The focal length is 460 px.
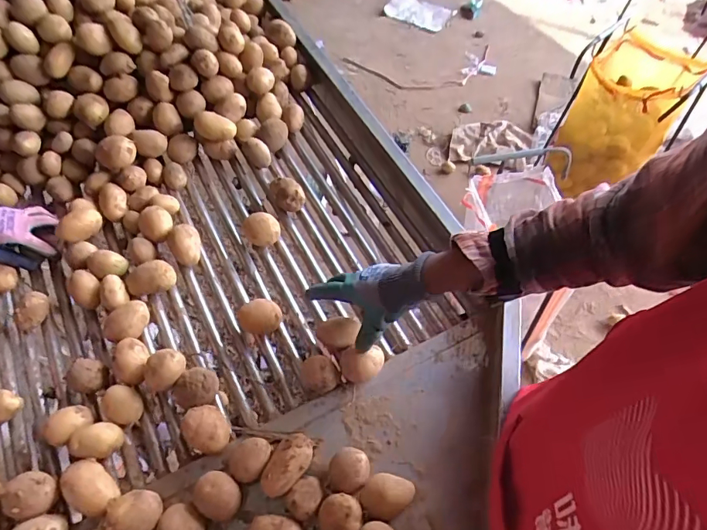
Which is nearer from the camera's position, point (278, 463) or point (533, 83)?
point (278, 463)

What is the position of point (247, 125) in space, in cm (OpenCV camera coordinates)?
(-18.3, -24.0, 79.4)

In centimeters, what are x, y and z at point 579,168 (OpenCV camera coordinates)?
(61.8, -26.3, 126.1)

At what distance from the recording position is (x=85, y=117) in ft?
2.481

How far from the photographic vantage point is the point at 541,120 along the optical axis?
1643 millimetres

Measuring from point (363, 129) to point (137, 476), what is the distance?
621 mm

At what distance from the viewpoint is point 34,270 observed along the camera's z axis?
2.294ft

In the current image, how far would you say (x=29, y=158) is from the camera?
744 mm

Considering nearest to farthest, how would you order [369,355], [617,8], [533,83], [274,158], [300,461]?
1. [300,461]
2. [369,355]
3. [274,158]
4. [533,83]
5. [617,8]

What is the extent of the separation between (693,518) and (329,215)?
640 millimetres

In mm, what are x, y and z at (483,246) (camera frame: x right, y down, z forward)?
(144, -20, 514)

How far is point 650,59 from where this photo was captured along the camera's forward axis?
4.140 ft

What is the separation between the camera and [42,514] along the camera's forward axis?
1.738 feet

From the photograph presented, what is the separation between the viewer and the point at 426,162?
61.21 inches

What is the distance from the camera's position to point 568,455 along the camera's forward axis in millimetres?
312

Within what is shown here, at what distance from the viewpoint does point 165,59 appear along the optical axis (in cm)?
76.4

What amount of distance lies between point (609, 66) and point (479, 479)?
1.118m

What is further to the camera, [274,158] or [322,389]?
[274,158]

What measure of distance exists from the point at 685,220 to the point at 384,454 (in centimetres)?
44.8

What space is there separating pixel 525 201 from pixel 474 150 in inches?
24.20

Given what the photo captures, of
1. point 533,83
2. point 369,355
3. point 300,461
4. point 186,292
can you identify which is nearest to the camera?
point 300,461

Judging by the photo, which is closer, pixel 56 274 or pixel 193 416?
pixel 193 416

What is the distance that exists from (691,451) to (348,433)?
18.33 inches
